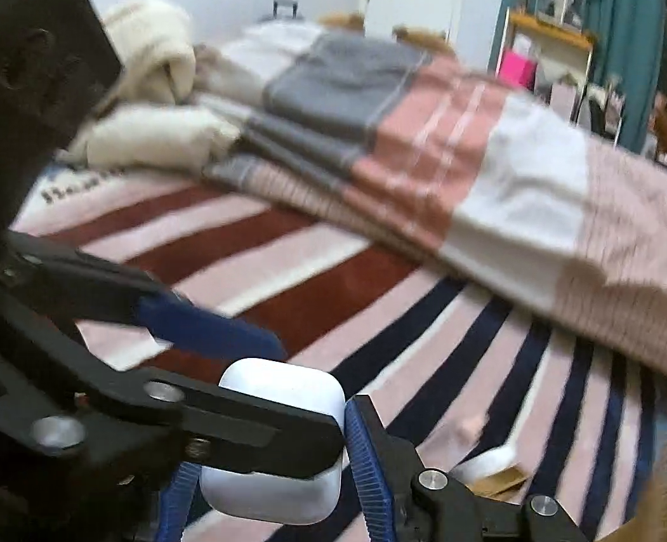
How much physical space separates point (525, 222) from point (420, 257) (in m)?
0.150

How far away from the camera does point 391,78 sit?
1.903ft

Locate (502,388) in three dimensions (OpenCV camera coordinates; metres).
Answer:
(0.176, 0.113, 0.359)

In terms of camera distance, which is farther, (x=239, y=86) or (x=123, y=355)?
(x=239, y=86)

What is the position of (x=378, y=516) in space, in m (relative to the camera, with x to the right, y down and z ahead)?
(0.011, 0.050, 0.070)

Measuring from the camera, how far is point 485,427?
313 millimetres

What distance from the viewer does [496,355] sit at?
0.401 meters

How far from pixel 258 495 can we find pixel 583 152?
24.12 inches

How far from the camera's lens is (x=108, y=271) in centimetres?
11.1

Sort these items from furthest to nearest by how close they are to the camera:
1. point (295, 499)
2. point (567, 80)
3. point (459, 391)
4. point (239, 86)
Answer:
1. point (567, 80)
2. point (239, 86)
3. point (459, 391)
4. point (295, 499)

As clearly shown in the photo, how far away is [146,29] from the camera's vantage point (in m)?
0.532

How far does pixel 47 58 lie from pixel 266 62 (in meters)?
0.614

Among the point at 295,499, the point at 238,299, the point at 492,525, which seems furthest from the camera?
the point at 238,299

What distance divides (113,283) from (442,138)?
496 millimetres

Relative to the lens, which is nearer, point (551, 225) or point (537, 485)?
point (537, 485)

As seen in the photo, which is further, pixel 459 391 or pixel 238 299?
pixel 238 299

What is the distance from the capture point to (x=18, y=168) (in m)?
0.081

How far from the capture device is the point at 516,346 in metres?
0.422

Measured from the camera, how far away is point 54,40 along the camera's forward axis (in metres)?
0.064

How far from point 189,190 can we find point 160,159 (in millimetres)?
79

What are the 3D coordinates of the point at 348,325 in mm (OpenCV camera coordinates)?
(15, 53, 387)

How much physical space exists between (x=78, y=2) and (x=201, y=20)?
2.476 metres

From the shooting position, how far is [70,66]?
0.257 feet
